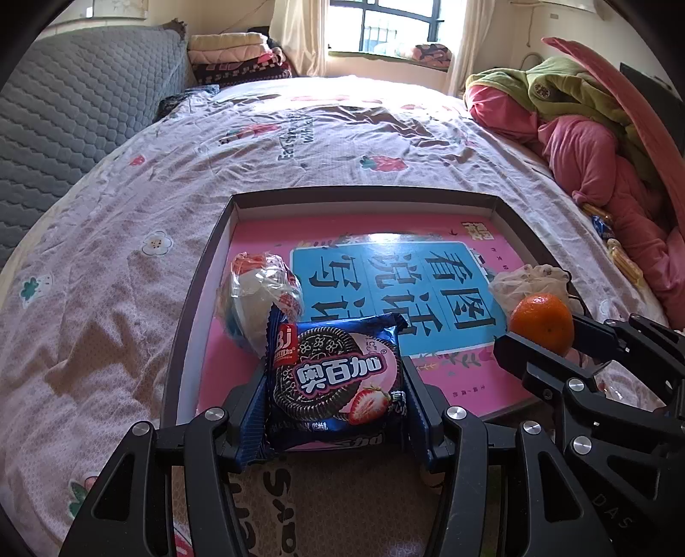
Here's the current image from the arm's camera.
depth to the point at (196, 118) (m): 0.515
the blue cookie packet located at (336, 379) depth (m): 0.097
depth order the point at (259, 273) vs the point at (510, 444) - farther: point at (259, 273)
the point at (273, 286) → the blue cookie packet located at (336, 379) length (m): 0.066
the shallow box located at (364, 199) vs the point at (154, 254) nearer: point at (154, 254)
